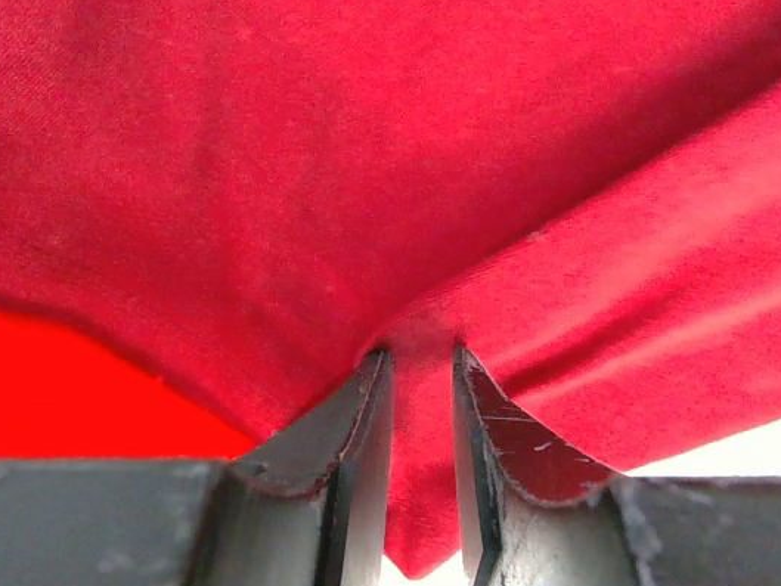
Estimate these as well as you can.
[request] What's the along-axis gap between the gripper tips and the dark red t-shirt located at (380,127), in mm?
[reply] 24 mm
